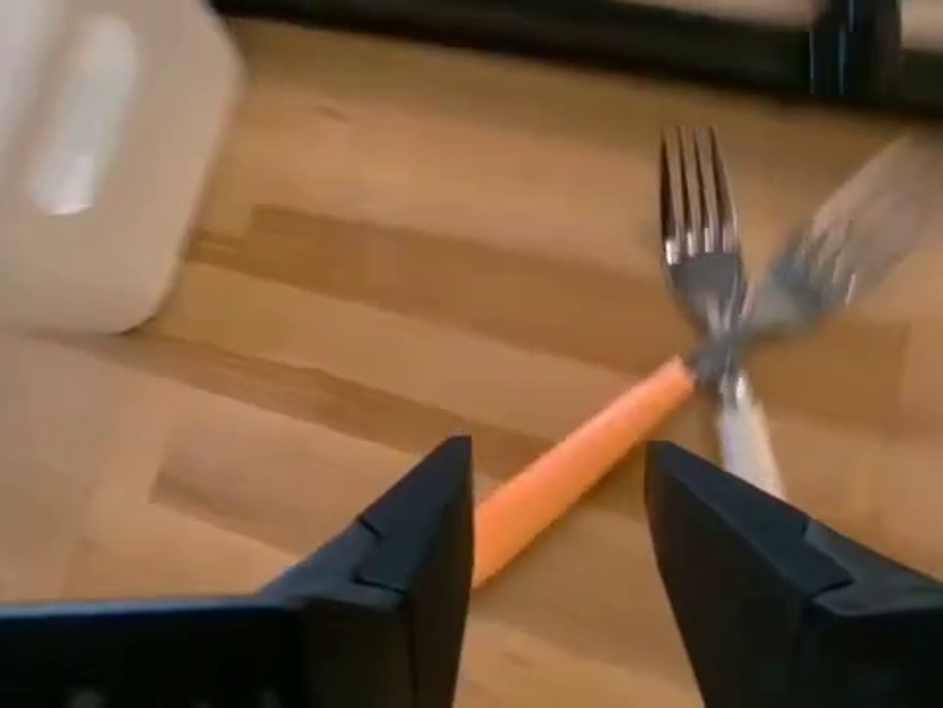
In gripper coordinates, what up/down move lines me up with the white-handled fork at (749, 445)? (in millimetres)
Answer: Down by 39 millimetres.
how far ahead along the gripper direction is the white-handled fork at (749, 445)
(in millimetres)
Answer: About 76 millimetres.
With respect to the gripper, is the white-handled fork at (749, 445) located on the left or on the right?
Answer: Right.
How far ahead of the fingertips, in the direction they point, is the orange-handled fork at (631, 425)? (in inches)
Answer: About 3.2 inches.
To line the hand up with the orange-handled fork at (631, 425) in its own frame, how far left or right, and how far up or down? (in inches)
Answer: Right by 1.0 inches, down by 1.3 inches.
